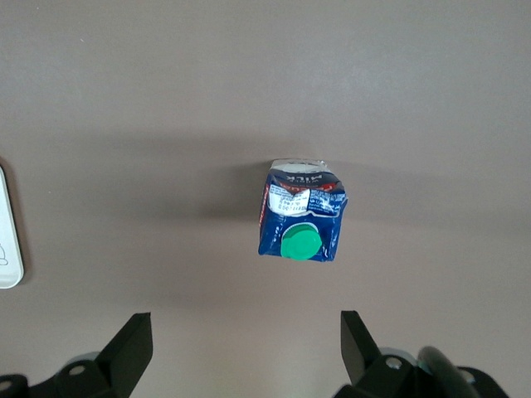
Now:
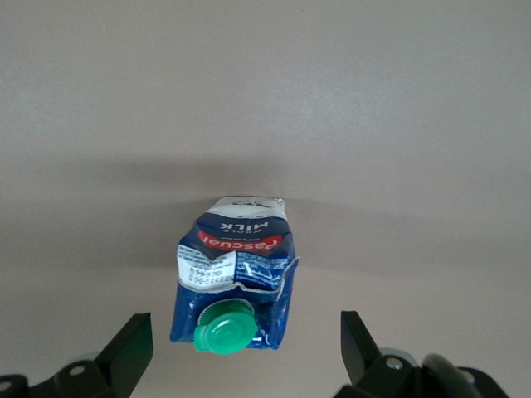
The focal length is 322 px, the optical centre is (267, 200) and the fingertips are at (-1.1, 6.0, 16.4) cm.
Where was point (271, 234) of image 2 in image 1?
[326, 182]
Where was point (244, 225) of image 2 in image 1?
[303, 177]
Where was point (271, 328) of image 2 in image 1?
[329, 246]
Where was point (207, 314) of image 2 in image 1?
[289, 231]
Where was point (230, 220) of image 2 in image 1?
[291, 174]
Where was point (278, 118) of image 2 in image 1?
[322, 93]
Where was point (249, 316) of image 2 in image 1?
[316, 234]
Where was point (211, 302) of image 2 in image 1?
[292, 224]
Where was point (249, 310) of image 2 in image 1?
[315, 231]
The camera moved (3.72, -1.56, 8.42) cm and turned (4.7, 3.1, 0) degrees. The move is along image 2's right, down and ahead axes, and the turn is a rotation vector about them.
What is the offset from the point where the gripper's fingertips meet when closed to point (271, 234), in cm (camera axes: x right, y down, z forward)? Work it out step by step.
Same point in image 1: (326, 182)
Lens distortion: small
With the camera's turn undone = (326, 182) rotated by (-4.7, -3.1, 0) degrees = (308, 208)
Disparity in x = 308 - 271 = 37 px
Pixels from centre = 308 - 267 = 41 px
Depth = (focal length · move right - pixels from centre · move ahead) / disparity = (322 · 3.72 - 41 · 8.42) / 37 = (1197.84 - 345.22) / 37 = 852.62 / 37 = 23.0 cm
Right of the camera = (x - centre x) · depth / focal length = (271 - 267) · 23.0 / 322 = 0.3 cm
Down from the camera = (y - centre y) · depth / focal length = (234 - 200) · 23.0 / 322 = 2.4 cm
From the fingertips = (right, down, depth) - fingertips = (0.3, 2.4, 23.0) - (-1.1, 6.0, 16.4) = (1.4, -3.6, 6.6) cm
Would closing now pinch that exact spot? no
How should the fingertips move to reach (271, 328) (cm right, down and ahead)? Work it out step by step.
Same point in image 1: (329, 246)
Lens distortion: small
With the camera's turn undone = (329, 246) rotated by (-4.7, -3.1, 0) degrees = (312, 273)
Disparity in y = 273 - 328 = -55 px
Pixels from centre = 273 - 200 = 73 px
Depth = (focal length · move down - pixels from centre · move ahead) / disparity = (322 · (-1.56) - 73 · 8.42) / (-55) = (-502.32 - 614.66) / (-55) = -1116.98 / (-55) = 20.3 cm
Right of the camera = (x - centre x) · depth / focal length = (271 - 267) · 20.3 / 322 = 0.3 cm
Down from the camera = (y - centre y) · depth / focal length = (328 - 200) · 20.3 / 322 = 8.1 cm
From the fingertips = (right, down, depth) - fingertips = (0.3, 8.1, 20.3) - (-1.1, 6.0, 16.4) = (1.4, 2.1, 3.9) cm
Would closing now pinch that exact spot? no
